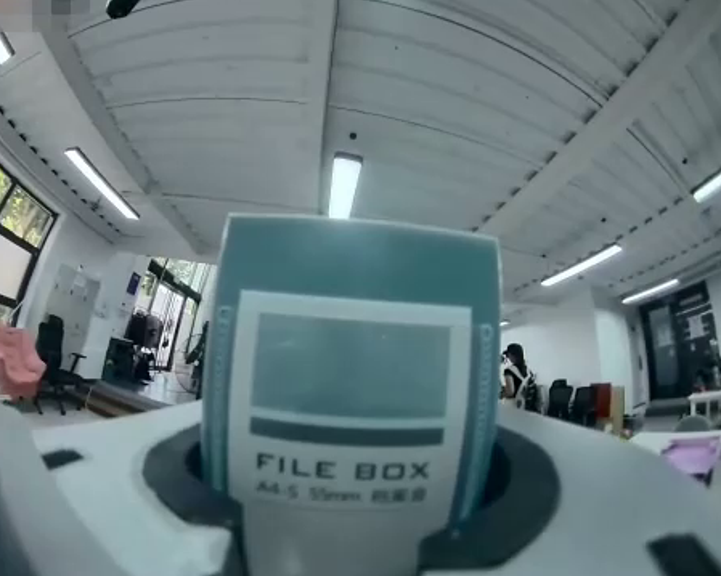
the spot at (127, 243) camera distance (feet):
10.6
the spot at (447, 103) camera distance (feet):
4.4
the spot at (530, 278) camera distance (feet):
12.3
